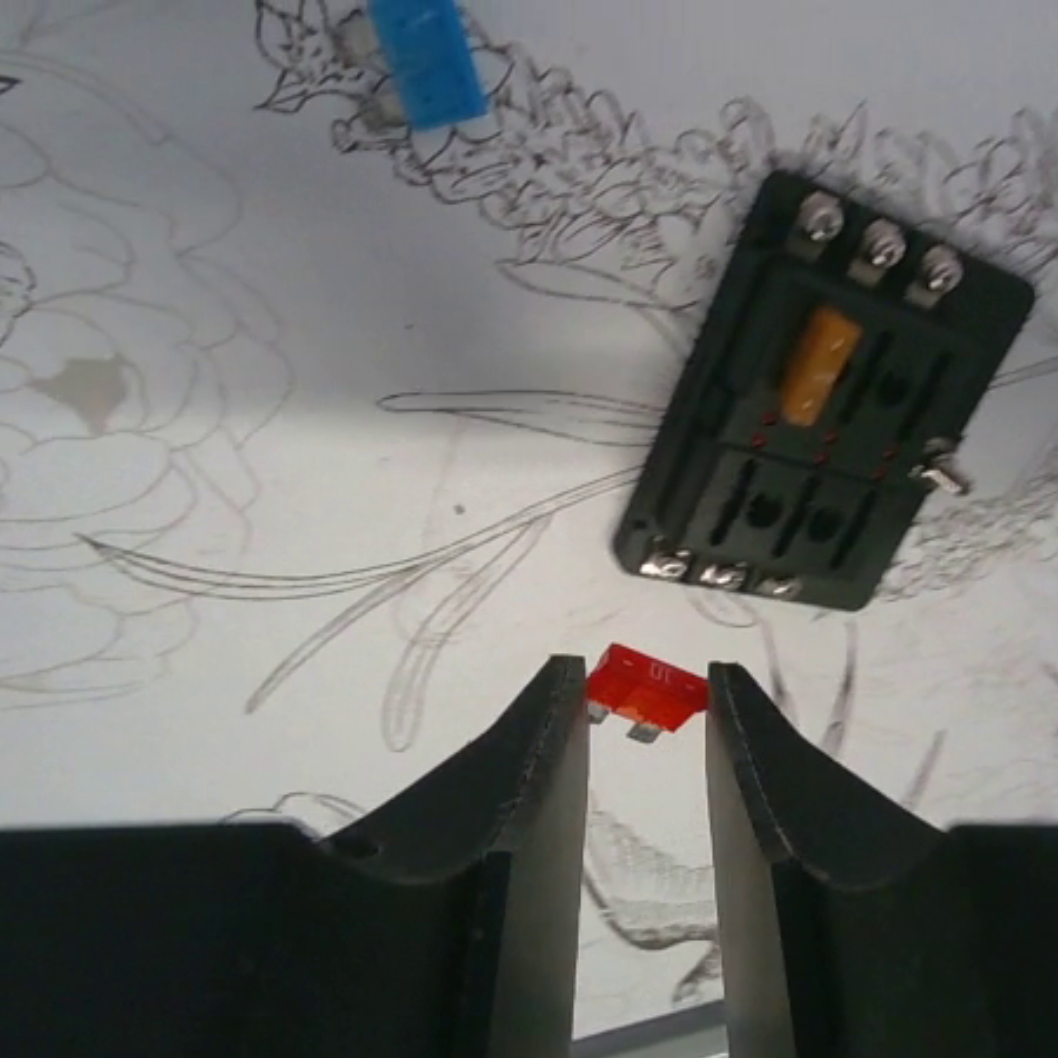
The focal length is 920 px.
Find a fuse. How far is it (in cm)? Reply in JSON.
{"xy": [828, 342], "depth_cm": 15.6}
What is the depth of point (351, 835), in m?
0.08
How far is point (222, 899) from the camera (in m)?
0.03
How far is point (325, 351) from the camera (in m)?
0.16
